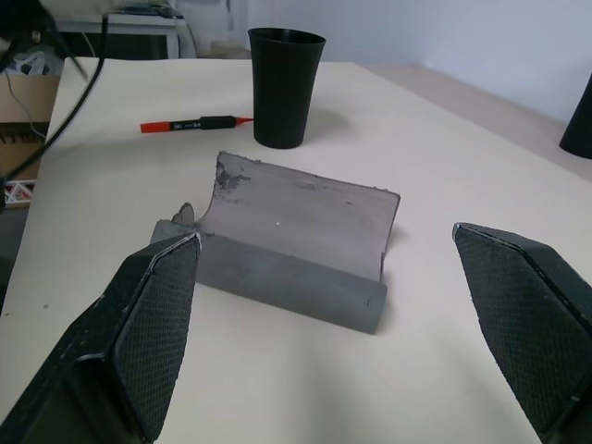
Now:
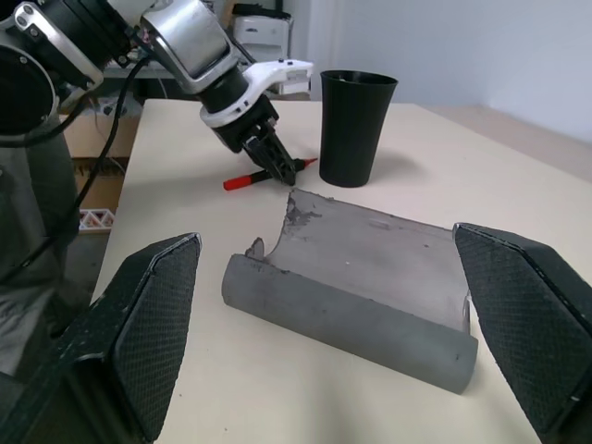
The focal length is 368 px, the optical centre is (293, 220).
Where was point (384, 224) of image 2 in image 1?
[309, 184]
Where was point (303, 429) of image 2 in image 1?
[228, 377]
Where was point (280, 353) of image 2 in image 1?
[209, 312]
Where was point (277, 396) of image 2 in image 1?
[205, 350]
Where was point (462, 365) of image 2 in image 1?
[372, 310]
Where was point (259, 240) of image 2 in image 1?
[187, 205]
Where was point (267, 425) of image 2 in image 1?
[194, 377]
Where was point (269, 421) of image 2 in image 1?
[196, 373]
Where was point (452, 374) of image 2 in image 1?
[364, 317]
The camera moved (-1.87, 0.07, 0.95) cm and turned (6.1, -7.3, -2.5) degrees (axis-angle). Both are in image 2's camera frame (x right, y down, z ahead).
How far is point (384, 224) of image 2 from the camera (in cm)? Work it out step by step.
Same point in image 1: (309, 184)
Lens distortion: small
With the camera's turn undone = (309, 184) rotated by (-6.1, 7.3, 2.5) degrees = (357, 225)
Shift in x = 357 - 384 = -27 px
Pixels from centre = 357 - 293 = 64 px
Depth = (focal length * move right - pixels from centre * move ahead) / shift = (368 * (-1.87) - 64 * 0.95) / (-27) = (-688.16 - 60.8) / (-27) = -748.96 / (-27) = 27.7 cm
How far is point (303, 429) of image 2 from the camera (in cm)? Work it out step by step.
Same point in image 1: (228, 377)
Lens distortion: small
With the camera's turn undone = (228, 377) rotated by (-6.1, 7.3, 2.5) degrees = (266, 421)
Shift in x = 266 - 303 = -37 px
Pixels from centre = 266 - 293 = -27 px
Depth = (focal length * move right - pixels from centre * move ahead) / shift = (368 * (-1.87) - (-27) * 0.95) / (-37) = (-688.16 - (-25.65)) / (-37) = -662.51 / (-37) = 17.9 cm
